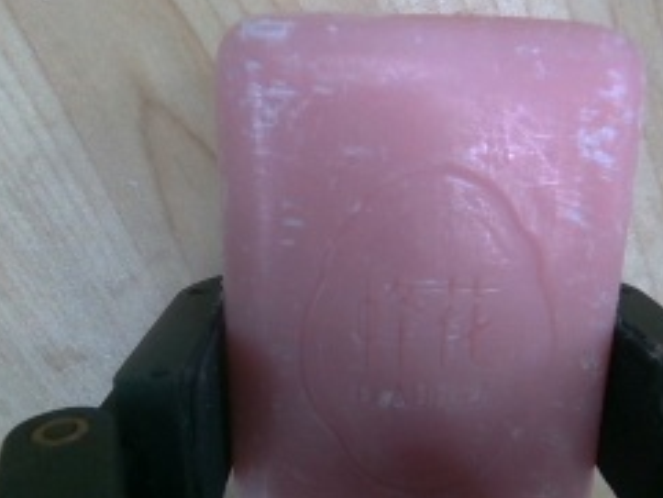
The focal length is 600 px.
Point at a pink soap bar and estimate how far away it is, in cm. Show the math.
Pixel: (430, 136)
Opposite edges: (226, 294), (614, 294)
Size in pixels = 614 - 226 = 388 px
Real size ~ 4.4 cm
Depth = focal length * real size / size in pixels = 600 * 4.4 / 388 = 6.8 cm
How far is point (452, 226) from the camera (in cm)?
6.5
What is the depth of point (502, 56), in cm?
6.1
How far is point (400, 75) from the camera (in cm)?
6.1
